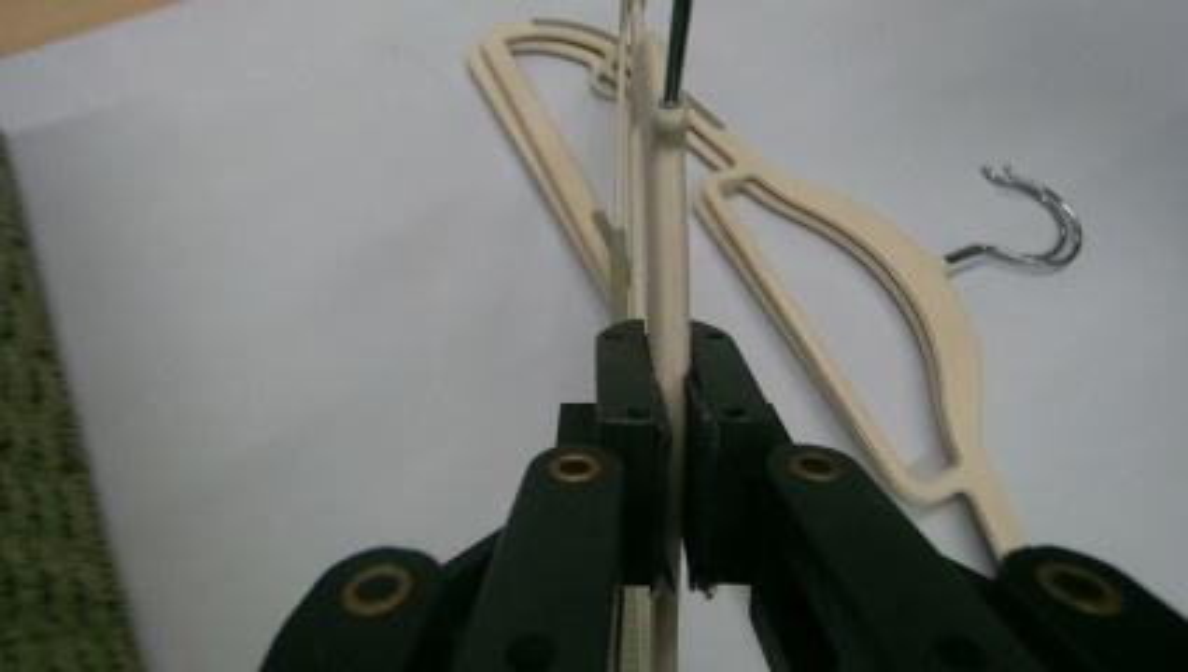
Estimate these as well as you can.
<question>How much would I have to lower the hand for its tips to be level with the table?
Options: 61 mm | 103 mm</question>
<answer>103 mm</answer>
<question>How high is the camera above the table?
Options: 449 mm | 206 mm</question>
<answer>206 mm</answer>
